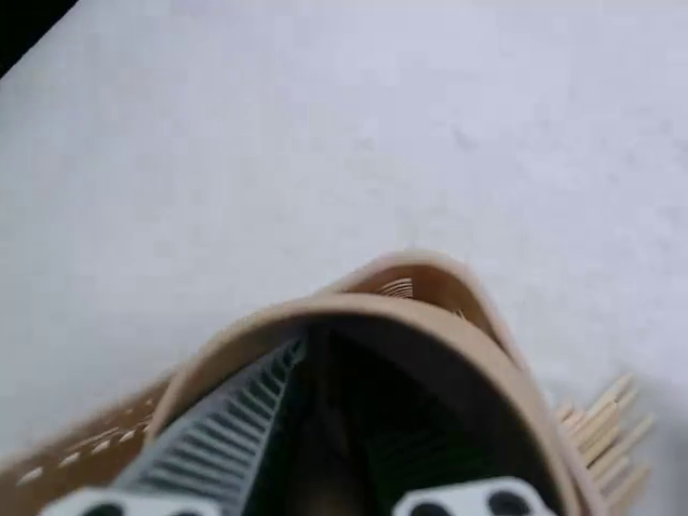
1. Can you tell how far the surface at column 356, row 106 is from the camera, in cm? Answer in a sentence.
From where the picture was taken, the surface at column 356, row 106 is about 27.1 cm away.
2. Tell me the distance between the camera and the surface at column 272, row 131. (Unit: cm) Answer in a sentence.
The camera is separated from the surface at column 272, row 131 by 27.7 cm.
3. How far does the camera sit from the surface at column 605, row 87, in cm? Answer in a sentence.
The distance between the lens and the surface at column 605, row 87 is 25.5 cm.
